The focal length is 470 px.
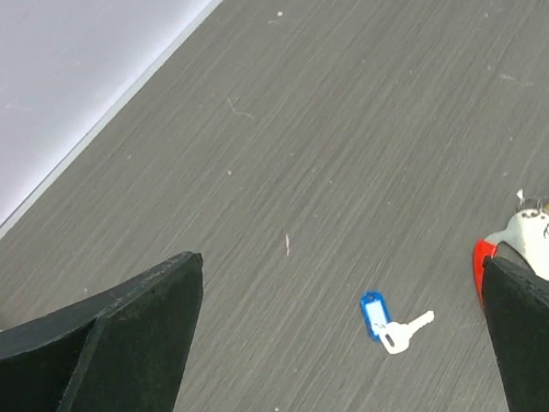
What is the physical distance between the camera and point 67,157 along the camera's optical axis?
66.6cm

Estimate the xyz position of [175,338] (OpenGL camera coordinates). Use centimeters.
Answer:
(-2.6, -3.5, -13.2)

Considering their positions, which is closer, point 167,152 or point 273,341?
point 273,341

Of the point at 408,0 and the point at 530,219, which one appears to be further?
the point at 408,0

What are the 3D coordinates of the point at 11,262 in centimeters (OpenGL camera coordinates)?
(-30.7, -6.7, -61.2)

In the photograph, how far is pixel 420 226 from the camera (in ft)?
1.505

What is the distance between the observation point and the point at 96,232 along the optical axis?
0.591 metres

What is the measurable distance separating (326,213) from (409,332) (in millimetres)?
153

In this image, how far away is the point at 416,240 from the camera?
453 millimetres

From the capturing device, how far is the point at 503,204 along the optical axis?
440mm

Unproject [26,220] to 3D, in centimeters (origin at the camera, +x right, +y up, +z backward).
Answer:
(-30.1, -1.8, -63.6)

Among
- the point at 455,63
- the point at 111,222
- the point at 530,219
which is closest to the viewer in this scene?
the point at 530,219

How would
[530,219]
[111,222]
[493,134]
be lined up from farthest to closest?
[111,222], [493,134], [530,219]

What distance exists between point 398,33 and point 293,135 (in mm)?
194

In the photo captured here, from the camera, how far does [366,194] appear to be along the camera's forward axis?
1.627 feet

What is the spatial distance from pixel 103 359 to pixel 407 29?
23.23 inches

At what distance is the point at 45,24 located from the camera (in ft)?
1.941

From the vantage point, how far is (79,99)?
0.660 m

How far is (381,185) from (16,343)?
1.439ft

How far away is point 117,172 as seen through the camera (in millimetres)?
626

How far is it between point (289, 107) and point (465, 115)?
210 mm

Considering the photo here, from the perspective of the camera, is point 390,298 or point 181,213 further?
point 181,213

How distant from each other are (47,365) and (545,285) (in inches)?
4.03
